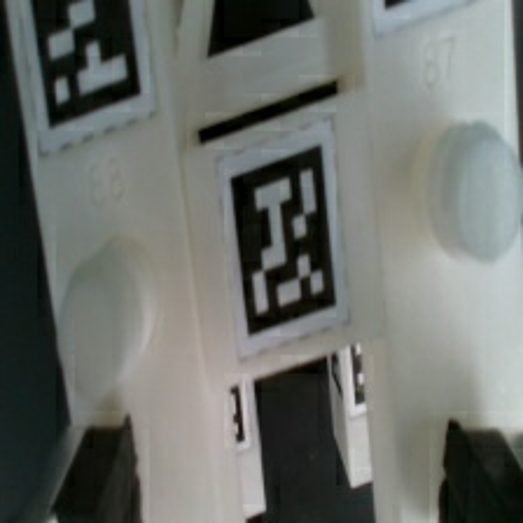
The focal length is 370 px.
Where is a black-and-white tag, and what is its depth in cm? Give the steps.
Position in the image: (281, 201)
Edges: (227, 243), (336, 233)
Apparent size = √((336 - 227)² + (243 - 233)²) = 109 px
Actual size ≈ 2.5 cm
Depth = focal length × actual size / apparent size = 370 × 2.5 / 109 = 8.5 cm
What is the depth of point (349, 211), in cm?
8.3
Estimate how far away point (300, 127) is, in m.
0.080
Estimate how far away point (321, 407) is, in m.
0.205
